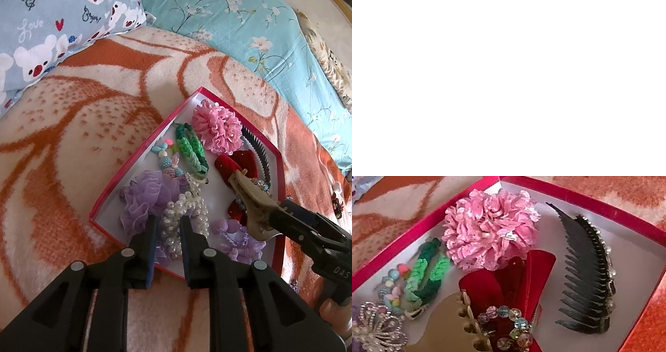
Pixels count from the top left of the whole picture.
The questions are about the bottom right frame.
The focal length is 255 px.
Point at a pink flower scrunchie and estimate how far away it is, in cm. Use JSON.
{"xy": [490, 229], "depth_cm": 20.2}
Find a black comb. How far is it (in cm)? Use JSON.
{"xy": [589, 278], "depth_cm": 16.7}
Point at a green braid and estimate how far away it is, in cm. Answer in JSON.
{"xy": [428, 274], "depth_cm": 22.0}
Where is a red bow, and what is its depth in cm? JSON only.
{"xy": [523, 274], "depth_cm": 17.4}
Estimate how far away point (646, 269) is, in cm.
17.3
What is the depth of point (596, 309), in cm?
15.8
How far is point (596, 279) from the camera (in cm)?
16.5
